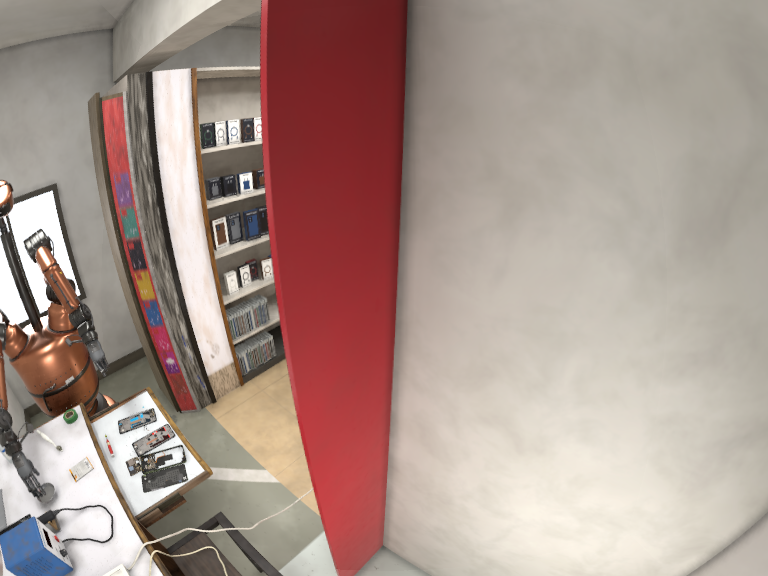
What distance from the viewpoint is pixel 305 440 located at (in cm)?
64.8

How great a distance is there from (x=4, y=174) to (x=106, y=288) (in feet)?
3.744

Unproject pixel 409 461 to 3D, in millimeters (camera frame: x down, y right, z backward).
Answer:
(503, 74, -961)

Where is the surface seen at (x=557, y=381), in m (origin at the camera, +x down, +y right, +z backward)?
(0.168, 0.312, -0.582)

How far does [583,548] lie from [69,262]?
9.875 ft

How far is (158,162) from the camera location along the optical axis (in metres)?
1.419

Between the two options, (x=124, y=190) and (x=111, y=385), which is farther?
(x=111, y=385)

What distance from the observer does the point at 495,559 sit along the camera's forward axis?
90.4cm

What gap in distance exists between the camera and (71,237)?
5.795 ft

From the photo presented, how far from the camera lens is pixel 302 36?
36.8 centimetres

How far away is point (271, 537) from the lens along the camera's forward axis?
1.374 meters

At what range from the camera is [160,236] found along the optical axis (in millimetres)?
1568

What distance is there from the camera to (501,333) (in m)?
0.625

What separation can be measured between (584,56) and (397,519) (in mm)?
1458

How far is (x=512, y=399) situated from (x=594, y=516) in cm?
38.8

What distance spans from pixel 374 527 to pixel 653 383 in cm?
115.4

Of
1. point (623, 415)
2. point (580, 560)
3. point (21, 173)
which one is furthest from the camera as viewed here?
point (21, 173)

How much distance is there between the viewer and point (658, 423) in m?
0.471

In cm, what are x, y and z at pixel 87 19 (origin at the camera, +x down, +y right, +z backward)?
(-155.2, -171.4, -114.5)

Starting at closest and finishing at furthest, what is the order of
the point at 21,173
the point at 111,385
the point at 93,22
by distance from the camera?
the point at 93,22 < the point at 21,173 < the point at 111,385

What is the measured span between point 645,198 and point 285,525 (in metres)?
1.855

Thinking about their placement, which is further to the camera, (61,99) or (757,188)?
(61,99)

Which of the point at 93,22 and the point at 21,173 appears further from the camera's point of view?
the point at 21,173
